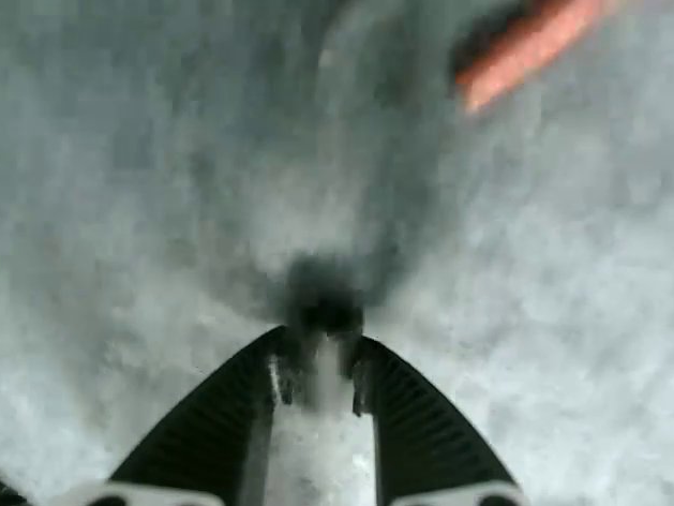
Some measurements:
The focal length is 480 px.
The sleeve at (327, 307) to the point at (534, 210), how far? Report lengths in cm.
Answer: The segment joining the sleeve at (327, 307) and the point at (534, 210) has a length of 5.4 cm.
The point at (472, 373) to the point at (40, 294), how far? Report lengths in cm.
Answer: The segment joining the point at (472, 373) and the point at (40, 294) has a length of 11.8 cm.
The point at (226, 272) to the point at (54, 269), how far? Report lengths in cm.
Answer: The segment joining the point at (226, 272) and the point at (54, 269) has a length of 4.5 cm.
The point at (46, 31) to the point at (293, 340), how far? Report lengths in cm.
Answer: The segment joining the point at (46, 31) and the point at (293, 340) has a length of 8.2 cm.
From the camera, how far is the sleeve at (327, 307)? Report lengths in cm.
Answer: The distance from the camera to the sleeve at (327, 307) is 12.2 cm.
